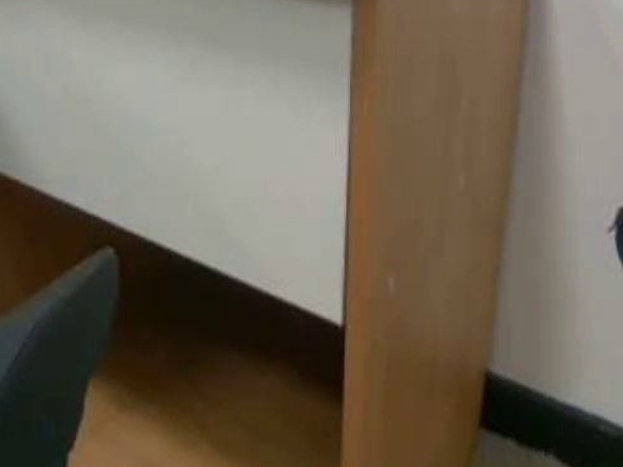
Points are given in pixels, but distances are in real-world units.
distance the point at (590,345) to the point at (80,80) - 0.506 meters.
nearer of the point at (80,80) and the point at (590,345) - The point at (80,80).
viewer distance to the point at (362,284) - 0.325 meters.
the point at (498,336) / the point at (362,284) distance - 0.390 meters.
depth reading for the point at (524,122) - 0.578 meters.
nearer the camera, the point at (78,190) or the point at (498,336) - The point at (78,190).
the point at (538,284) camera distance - 0.623 meters.
